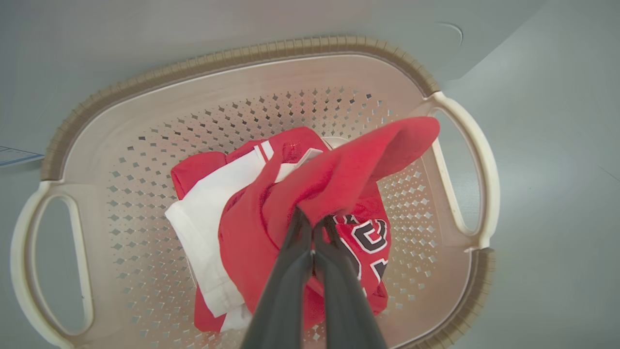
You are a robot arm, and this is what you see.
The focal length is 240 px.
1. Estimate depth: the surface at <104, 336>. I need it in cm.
Around 14 cm.
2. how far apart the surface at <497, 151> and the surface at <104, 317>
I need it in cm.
Around 49 cm.
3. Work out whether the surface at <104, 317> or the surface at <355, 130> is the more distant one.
The surface at <355, 130>.
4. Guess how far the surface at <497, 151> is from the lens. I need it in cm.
Around 35 cm.
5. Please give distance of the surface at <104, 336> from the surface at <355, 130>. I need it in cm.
Around 24 cm.
